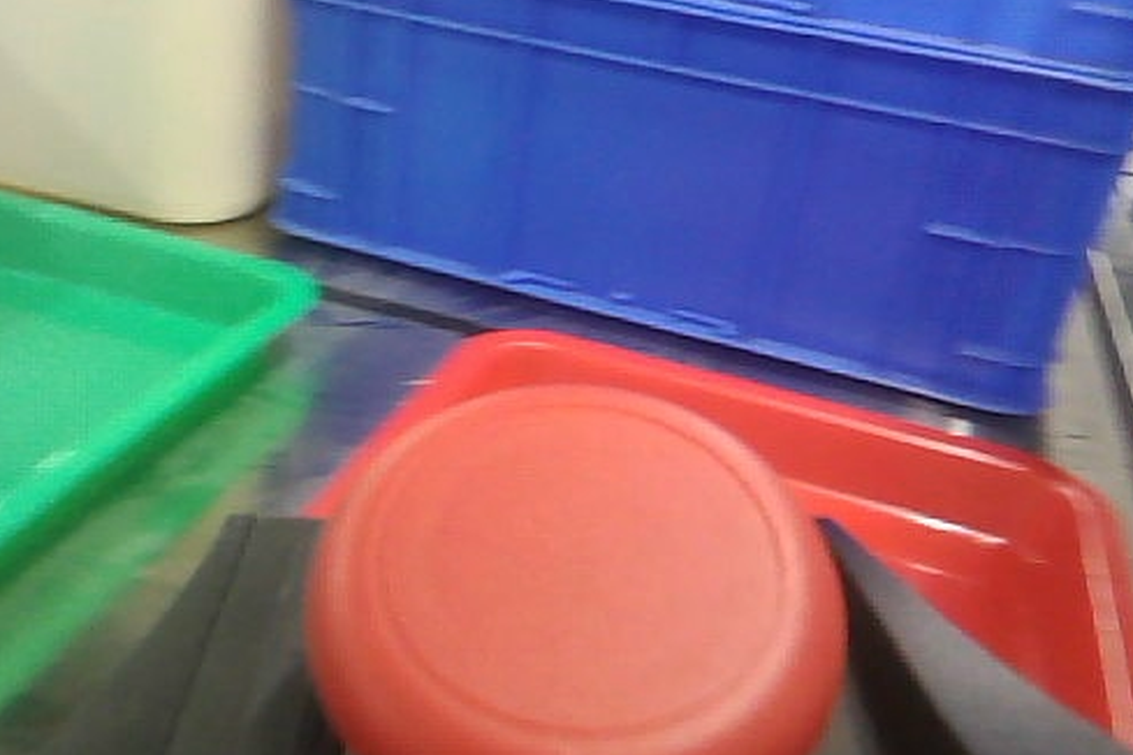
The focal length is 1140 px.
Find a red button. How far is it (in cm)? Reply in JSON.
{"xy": [578, 605], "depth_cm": 8.0}
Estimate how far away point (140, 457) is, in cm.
42.4
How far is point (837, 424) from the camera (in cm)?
46.3
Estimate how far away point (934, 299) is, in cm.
53.5
